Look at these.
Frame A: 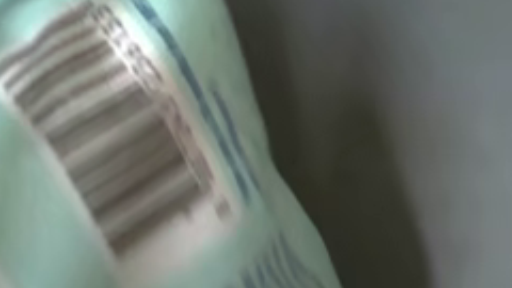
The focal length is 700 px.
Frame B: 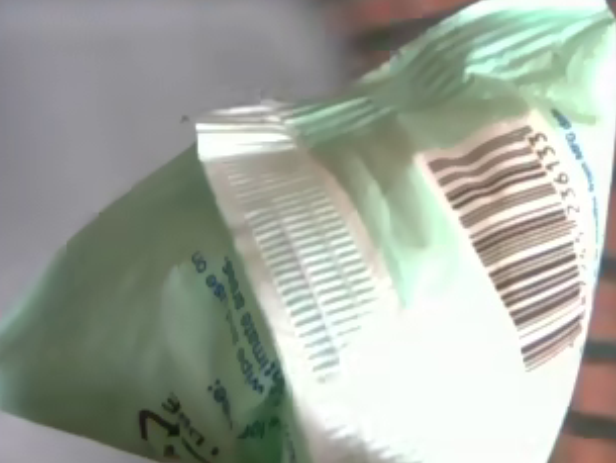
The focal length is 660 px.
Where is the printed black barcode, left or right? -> right
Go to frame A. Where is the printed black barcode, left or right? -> left
